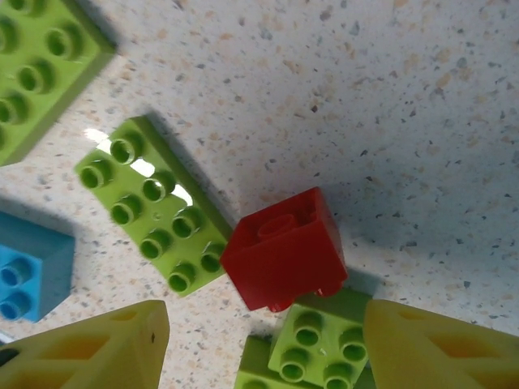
**Across and up/down, how far is the lime plate at (154, 215) from where the TCP is pointing, in cm? No need to be exact. Leave out the unit. Count right and down as positive.**
-4, -2

**Across and up/down, how far is the small red cube at (284, 250) from where the TCP is pointing, in cm? No need to be exact. Leave out the unit. Use signs: + is right and down.**
+0, -2

**Across and up/down, how far is the lime brick at (316, 344) from where the TCP is pointing, in cm? No need to be exact. Leave out the unit. Positive means right and down.**
+2, +2

**Which side would I find the blue brick at (24, 267) on relative to my fingers, left or right?**
left

